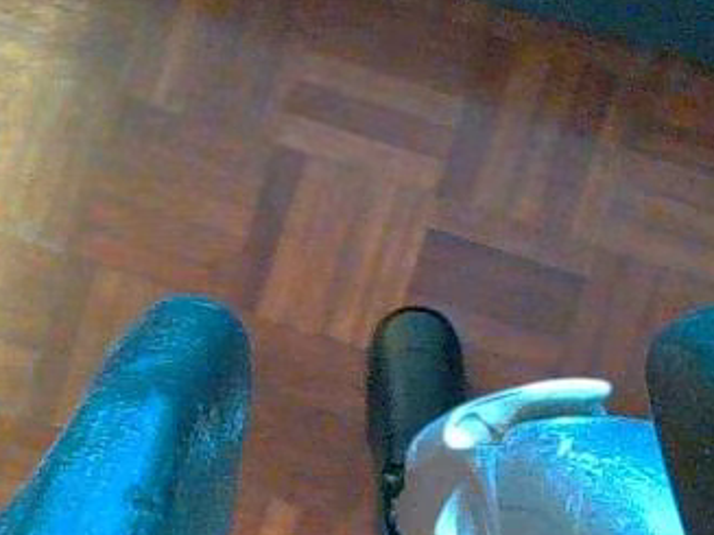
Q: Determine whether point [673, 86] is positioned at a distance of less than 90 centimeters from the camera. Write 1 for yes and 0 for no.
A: 1
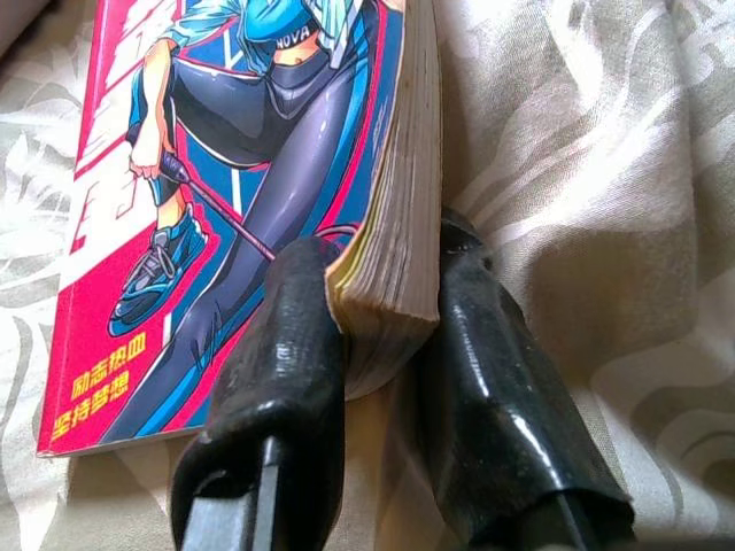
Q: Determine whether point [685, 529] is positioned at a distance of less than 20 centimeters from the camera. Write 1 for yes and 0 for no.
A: 1
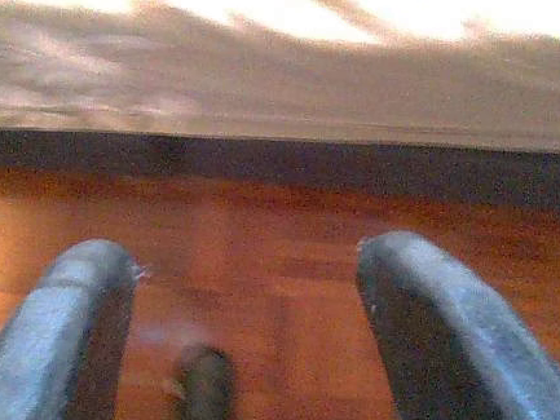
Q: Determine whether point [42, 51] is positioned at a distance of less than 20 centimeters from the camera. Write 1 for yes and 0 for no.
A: 0
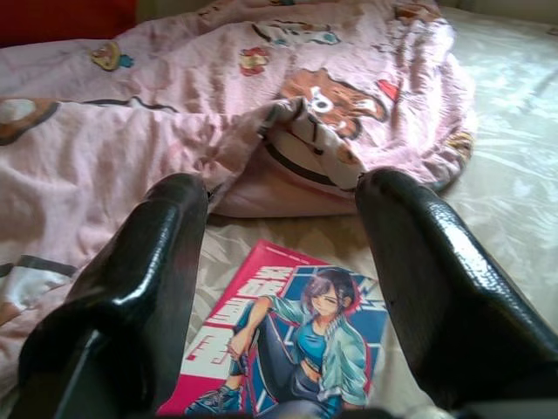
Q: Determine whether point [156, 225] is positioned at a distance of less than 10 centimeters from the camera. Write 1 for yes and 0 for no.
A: 1
